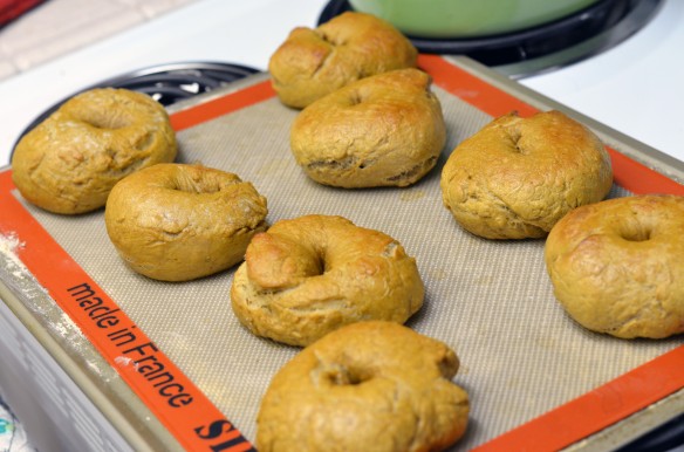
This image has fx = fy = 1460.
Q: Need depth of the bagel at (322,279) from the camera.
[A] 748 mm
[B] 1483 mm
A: A
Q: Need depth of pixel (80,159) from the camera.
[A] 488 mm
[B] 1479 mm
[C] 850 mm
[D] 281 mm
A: C
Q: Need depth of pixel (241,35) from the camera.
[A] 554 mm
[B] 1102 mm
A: B
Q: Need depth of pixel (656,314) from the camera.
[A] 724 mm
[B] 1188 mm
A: A
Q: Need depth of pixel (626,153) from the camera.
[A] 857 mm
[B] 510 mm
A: A
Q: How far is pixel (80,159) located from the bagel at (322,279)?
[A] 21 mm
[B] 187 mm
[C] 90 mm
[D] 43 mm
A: B
